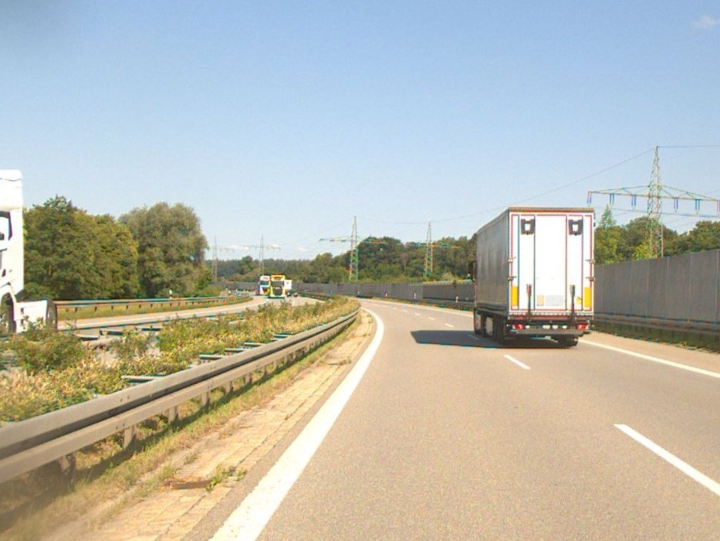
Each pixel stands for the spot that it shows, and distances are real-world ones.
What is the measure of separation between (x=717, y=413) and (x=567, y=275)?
18.7 metres

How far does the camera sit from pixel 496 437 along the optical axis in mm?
13845

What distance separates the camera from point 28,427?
711 cm

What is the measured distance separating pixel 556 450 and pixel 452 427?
2448 mm

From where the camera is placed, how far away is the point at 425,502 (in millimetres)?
9506

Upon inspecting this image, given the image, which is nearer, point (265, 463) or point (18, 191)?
point (265, 463)

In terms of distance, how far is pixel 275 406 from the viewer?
17.7 meters

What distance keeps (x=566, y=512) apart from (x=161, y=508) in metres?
3.01

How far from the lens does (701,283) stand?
46.5 meters

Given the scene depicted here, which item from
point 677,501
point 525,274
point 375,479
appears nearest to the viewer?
point 677,501

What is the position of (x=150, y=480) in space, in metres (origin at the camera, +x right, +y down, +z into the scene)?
(-1.69, 1.62, 10.24)

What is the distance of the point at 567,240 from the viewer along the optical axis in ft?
116

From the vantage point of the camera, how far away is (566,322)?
35.4m

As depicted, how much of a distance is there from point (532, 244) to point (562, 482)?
25427 mm

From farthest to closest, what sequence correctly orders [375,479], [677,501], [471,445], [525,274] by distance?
1. [525,274]
2. [471,445]
3. [375,479]
4. [677,501]

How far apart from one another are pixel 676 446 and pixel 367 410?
201 inches

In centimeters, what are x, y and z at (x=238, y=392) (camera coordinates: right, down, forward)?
(-170, 164, 1776)

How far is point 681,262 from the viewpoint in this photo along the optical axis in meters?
49.9

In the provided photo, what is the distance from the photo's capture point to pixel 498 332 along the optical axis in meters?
40.7

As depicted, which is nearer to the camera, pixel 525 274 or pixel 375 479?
pixel 375 479

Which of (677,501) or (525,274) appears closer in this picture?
(677,501)

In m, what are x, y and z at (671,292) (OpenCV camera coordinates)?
(13.02, 0.86, 51.29)

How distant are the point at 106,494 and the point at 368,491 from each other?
2062mm
